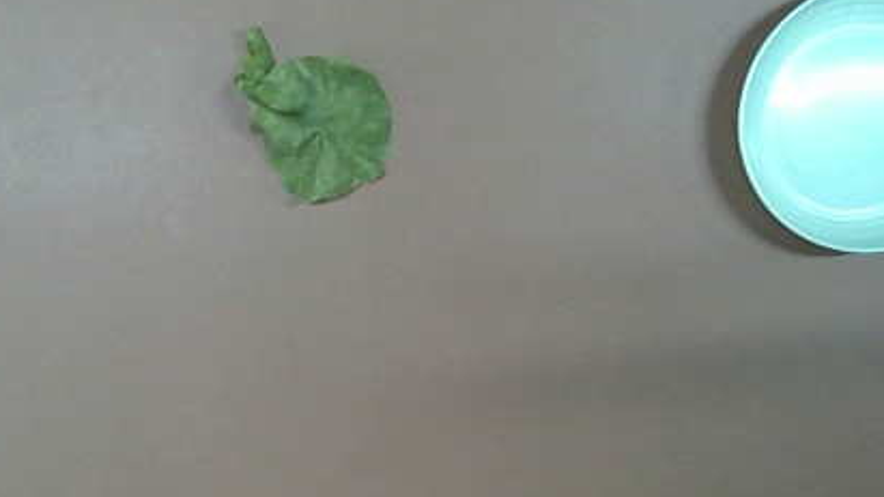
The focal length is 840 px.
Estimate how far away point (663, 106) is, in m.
0.63
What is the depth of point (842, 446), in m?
0.66
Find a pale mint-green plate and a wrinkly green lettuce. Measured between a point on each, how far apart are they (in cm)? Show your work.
Pale mint-green plate: pixel (872, 108), depth ≈ 62.0 cm
Wrinkly green lettuce: pixel (321, 125), depth ≈ 62.0 cm
Gap across the image ≈ 41.4 cm
Depth gap = 62.0 − 62.0 = 0.0 cm
Distance = √(gap across the image² + depth gap²) = √(41.4² + 0.0²) = 41.4 cm
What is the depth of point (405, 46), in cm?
62.8
